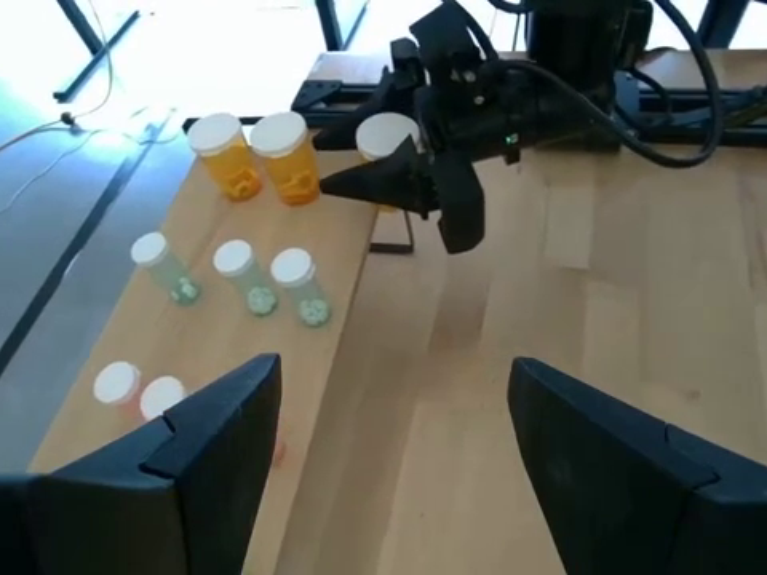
In the pointing direction, the distance still to close between the jaws and the white cap near (278, 130) is 34 centimeters.
Taken left-right from the claw, the white cap near (278, 130) is located 7 centimeters to the left.
According to the wrist camera, the white cap near (278, 130) sits relative to the claw's center line at 4 centimeters up.
